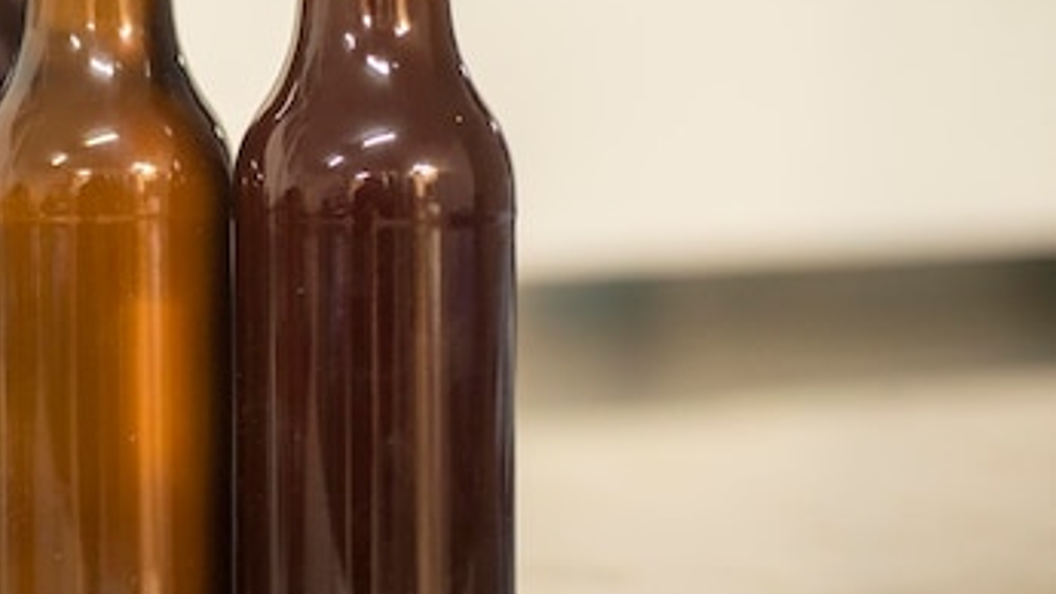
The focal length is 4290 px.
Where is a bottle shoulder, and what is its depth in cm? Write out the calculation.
Pixel: (378, 142)
Edge pixels: (243, 139), (509, 151)
Size in the image = sqrt((509 - 243)^2 + (151 - 139)^2) = 266 px
Real size: about 5.9 cm
Distance from the camera = focal length * real size / size in the image = 4290 * 5.9 / 266 = 95.2 cm
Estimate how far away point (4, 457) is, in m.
0.98
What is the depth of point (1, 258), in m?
0.98
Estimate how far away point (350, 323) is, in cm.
94.8
